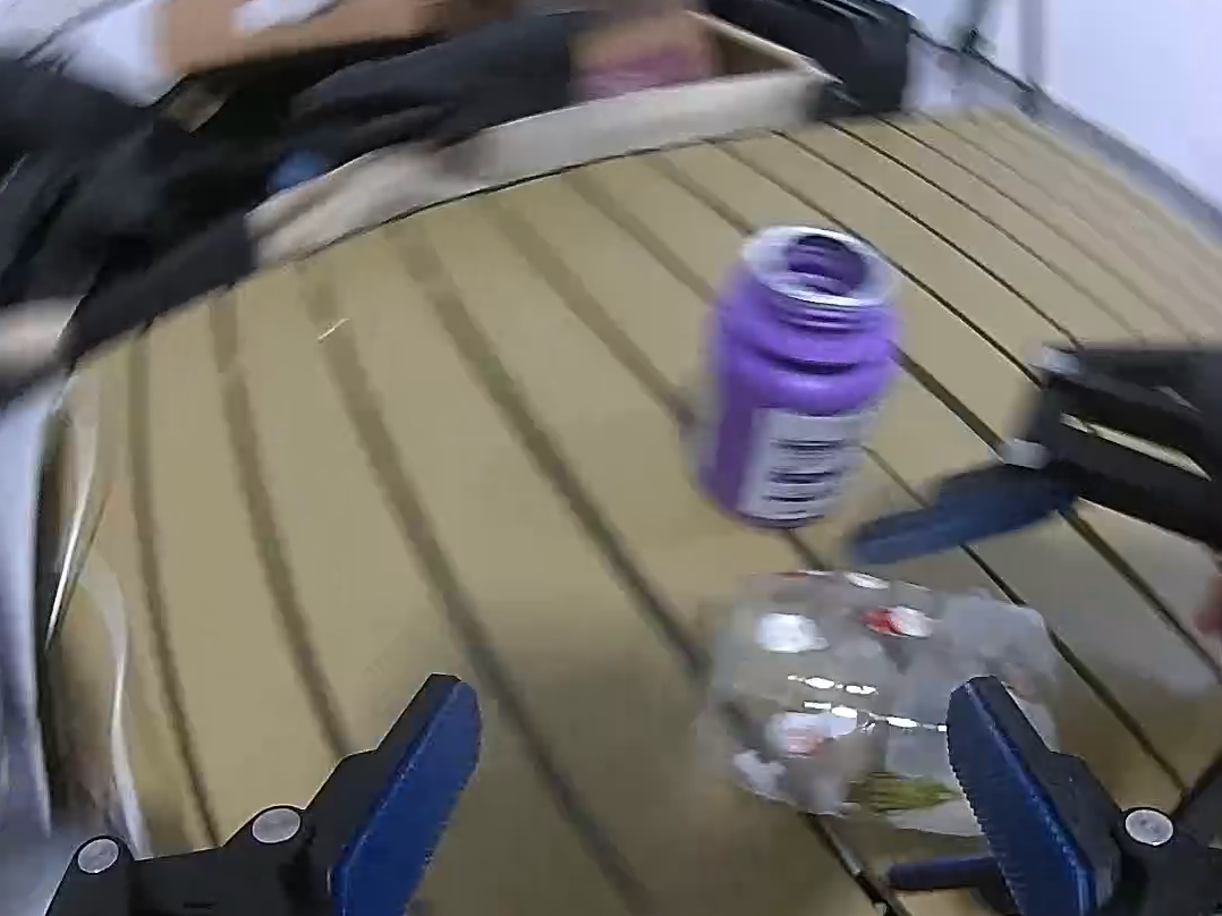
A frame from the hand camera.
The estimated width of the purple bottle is 5 centimeters.
